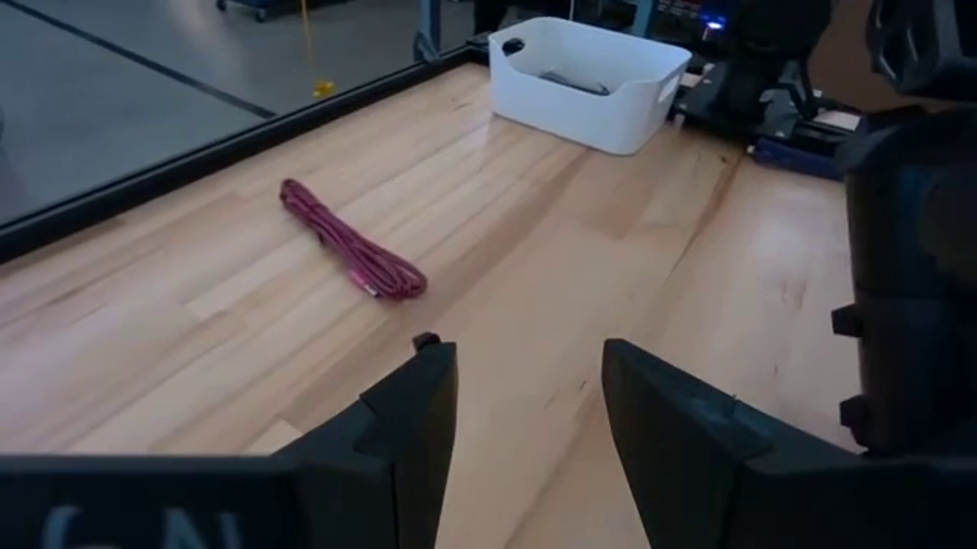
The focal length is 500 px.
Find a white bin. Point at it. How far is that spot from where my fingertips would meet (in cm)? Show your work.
Where the fingertips would meet: at (537, 365), depth ≈ 11.0 cm
White bin: at (596, 55), depth ≈ 59.3 cm
Forward = object depth − fingertip depth = 59.3 − 11.0 = 48.3 cm
Right of the fingertips ≈ 11.6 cm
Down from the fingertips ≈ -28.9 cm
Straight-line distance = √(forward² + right² + down²) = √(48.3² + 11.6² + (-28.9)²) = 57.5 cm
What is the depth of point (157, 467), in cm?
3.5
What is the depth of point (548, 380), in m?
0.292
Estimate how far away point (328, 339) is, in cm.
30.8
